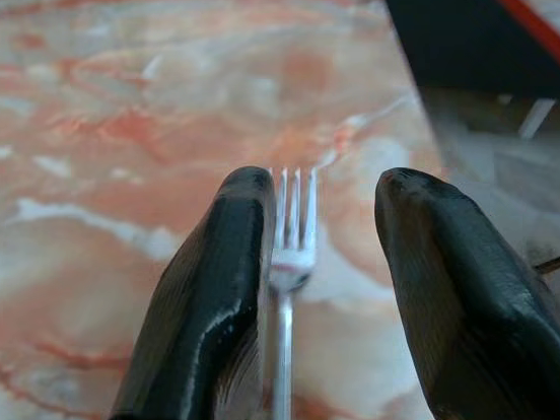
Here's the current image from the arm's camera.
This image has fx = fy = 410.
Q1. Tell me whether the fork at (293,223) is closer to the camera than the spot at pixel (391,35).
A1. yes

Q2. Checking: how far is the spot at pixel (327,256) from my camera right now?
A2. I'd estimate 16.8 cm.

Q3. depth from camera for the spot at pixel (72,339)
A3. Close to 13.4 cm.

